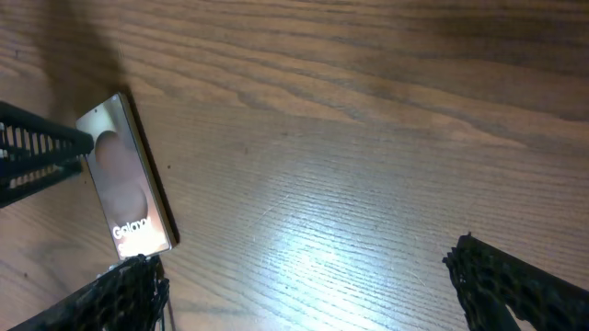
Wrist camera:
What's the along-axis gap between the gripper tips and the phone near column 121, row 173?
Options: 0.195 m | 0.284 m
=> 0.195 m
Determine if the phone near column 121, row 173 is positioned left of the end effector.
Options: Yes | No
=> Yes
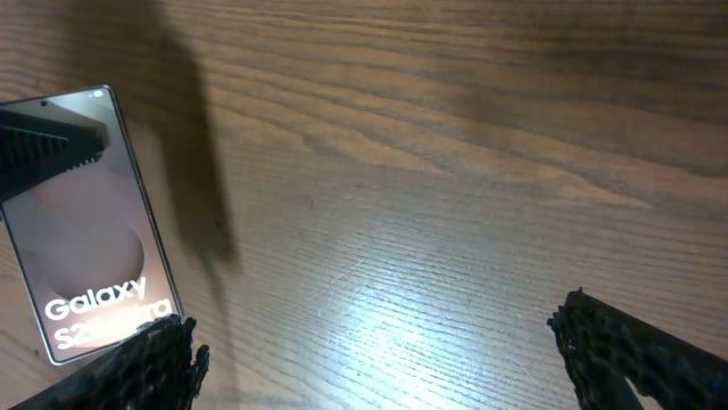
What's the along-axis gap between the gripper tips and the phone near column 80, row 220?
Options: 0.134 m | 0.261 m
=> 0.134 m
Determine if the phone near column 80, row 220 is positioned left of the end effector.
Options: No | Yes
=> Yes
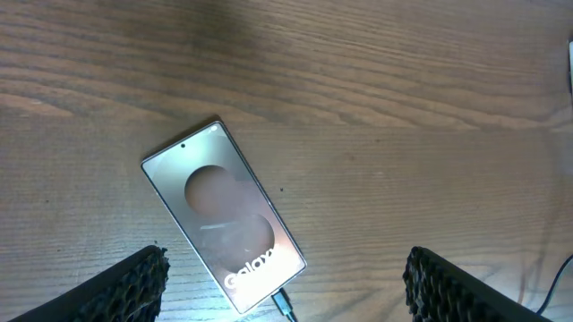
What's the along-axis gap between the gripper tips and the phone near column 200, row 174?
Options: 0.155 m | 0.096 m | 0.249 m
=> 0.155 m
Determine if the phone near column 200, row 174 is positioned left of the end effector.
Options: No | Yes
=> Yes
